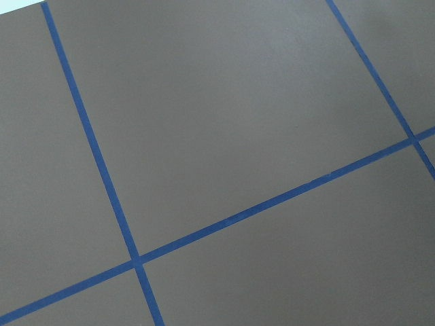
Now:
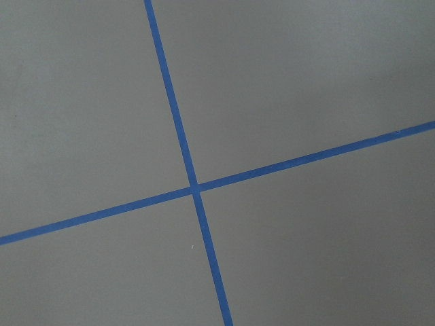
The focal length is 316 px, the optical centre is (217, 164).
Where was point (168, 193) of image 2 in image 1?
[109, 271]
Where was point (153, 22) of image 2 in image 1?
[75, 91]
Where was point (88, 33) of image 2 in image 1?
[6, 109]
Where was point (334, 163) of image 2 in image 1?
[274, 213]
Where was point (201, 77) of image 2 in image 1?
[131, 142]
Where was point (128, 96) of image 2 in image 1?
[54, 171]
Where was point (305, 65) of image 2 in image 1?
[234, 120]
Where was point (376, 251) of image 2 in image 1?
[326, 297]
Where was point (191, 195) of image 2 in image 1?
[133, 269]
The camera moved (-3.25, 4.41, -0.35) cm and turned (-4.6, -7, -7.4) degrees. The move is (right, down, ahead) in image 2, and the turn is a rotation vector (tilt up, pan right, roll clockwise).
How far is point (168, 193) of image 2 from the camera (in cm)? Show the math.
In image 1: (109, 271)
Lens distortion: small
Corrected for the turn = (109, 271) rotated by (4.6, 7, 7.4) degrees = (142, 229)
Parallax in y = 229 − 193 = 36 px
Pixels from centre = 229 − 164 = 65 px
Depth = (focal length × move down − pixels from centre × move ahead) / parallax = (316 × 4.41 − 65 × (-0.35)) / 36 = (1393.56 − (-22.75)) / 36 = 1416.31 / 36 = 39.3 cm
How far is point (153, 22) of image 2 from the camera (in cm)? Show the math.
In image 1: (75, 91)
Lens distortion: small
Corrected for the turn = (75, 91) rotated by (4.6, 7, 7.4) degrees = (128, 53)
Parallax in y = 53 − 22 = 31 px
Pixels from centre = 53 − 164 = -111 px
Depth = (focal length × move down − pixels from centre × move ahead) / parallax = (316 × 4.41 − (-111) × (-0.35)) / 31 = (1393.56 − 38.85) / 31 = 1354.71 / 31 = 43.7 cm
